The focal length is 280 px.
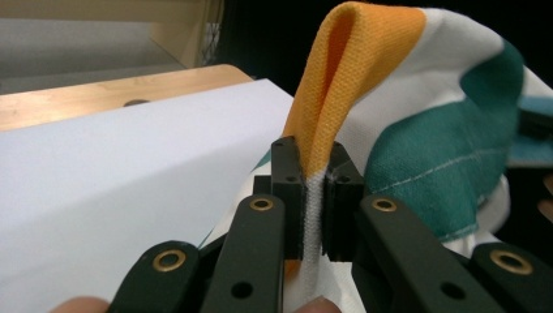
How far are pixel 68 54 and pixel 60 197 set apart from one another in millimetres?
1797

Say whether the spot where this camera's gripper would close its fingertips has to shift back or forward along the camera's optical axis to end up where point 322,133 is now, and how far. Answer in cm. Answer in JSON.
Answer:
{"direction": "back", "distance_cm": 2.1}

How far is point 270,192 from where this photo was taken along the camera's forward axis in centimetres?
9.1

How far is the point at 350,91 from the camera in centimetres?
8.7

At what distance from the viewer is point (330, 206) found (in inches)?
3.32

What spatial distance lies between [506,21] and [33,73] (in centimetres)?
196.8

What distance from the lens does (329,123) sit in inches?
3.52

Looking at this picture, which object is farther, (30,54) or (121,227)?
(30,54)

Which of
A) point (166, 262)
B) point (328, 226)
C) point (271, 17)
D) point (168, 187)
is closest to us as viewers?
point (166, 262)

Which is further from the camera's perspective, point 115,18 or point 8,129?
point 115,18

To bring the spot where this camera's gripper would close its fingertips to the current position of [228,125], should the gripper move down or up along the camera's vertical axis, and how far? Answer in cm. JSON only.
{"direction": "up", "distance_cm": 4.6}

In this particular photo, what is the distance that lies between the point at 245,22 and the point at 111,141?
125.4 centimetres

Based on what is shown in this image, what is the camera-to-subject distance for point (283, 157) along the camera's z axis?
0.096 meters

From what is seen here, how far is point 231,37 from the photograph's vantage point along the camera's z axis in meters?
1.421

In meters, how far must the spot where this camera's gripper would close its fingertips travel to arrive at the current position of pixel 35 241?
0.236

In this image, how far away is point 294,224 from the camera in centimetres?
8.3

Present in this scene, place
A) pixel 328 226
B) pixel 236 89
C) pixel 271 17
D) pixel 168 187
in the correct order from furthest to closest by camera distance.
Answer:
pixel 271 17 → pixel 236 89 → pixel 168 187 → pixel 328 226

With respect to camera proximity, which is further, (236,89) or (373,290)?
(236,89)

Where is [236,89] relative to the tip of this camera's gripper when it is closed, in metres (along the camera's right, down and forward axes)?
(-0.078, -0.118, 0.375)

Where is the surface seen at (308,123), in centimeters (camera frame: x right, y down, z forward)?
(1.1, -1.2, 9.8)

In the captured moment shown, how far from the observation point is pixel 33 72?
55.14 inches

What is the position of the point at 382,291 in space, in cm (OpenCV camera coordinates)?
(2.5, 3.2, 6.8)

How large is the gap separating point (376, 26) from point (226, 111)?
0.361 m

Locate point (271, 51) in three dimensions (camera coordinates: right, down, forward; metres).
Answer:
(-0.023, -0.513, 1.380)

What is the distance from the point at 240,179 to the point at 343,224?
0.259 metres

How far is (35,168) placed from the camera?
0.874 feet

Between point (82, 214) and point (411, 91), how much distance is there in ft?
0.908
